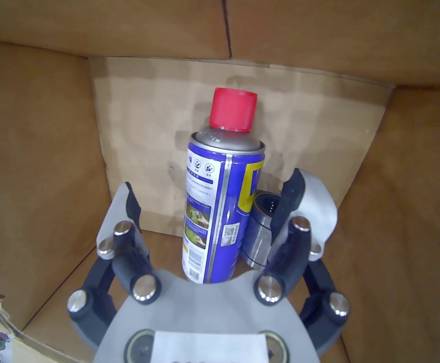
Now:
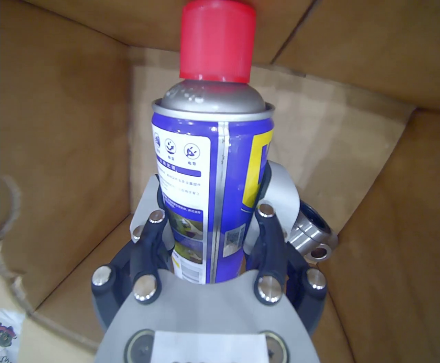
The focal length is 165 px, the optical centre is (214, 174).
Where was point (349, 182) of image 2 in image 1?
[338, 176]
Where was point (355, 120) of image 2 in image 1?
[343, 110]
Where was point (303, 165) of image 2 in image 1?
[290, 159]
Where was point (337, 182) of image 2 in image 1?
[326, 177]
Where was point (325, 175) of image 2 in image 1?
[313, 170]
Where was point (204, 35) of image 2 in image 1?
moved
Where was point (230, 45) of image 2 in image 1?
moved
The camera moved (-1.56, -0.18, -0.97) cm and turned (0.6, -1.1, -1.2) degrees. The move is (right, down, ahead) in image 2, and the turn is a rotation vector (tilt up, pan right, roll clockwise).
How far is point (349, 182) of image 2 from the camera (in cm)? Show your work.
Match in image 1: (338, 176)
Lens distortion: too large to triangulate
Depth: about 17.3 cm
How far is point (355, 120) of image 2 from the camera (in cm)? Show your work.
Match in image 1: (343, 110)
Lens distortion: too large to triangulate
Depth: about 14.9 cm
